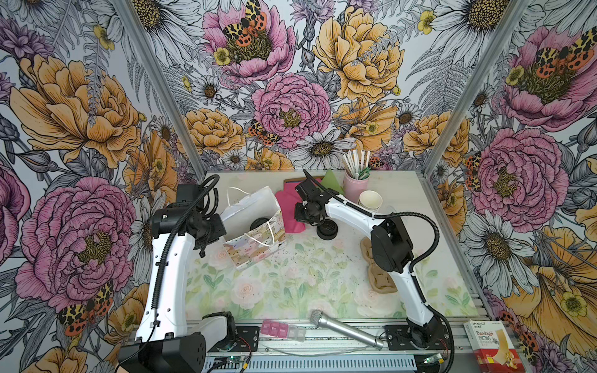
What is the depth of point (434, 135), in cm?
111.2
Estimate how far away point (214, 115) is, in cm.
102.3
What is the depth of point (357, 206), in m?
0.660
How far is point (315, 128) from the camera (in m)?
1.081
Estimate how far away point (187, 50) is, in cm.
83.1
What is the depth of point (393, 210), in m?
1.082
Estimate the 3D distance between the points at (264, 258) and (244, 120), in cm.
60.3
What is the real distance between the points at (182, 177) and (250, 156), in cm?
32.9
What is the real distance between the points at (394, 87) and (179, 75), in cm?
83.1
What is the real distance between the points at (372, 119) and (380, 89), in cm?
13.1
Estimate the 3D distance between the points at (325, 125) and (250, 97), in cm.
34.4
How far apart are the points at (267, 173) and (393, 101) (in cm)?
68.8
